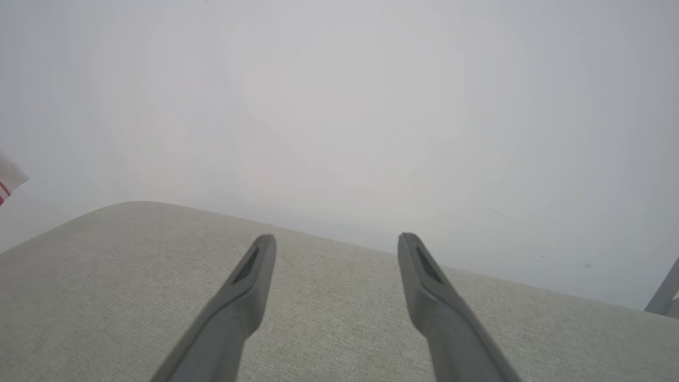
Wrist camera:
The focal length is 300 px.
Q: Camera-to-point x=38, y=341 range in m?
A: 0.283
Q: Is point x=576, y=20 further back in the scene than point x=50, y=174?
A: no
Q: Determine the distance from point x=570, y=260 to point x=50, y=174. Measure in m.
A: 1.292
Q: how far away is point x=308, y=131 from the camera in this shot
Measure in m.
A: 0.549
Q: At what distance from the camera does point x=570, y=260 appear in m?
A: 0.485
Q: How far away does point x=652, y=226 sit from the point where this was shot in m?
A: 0.423
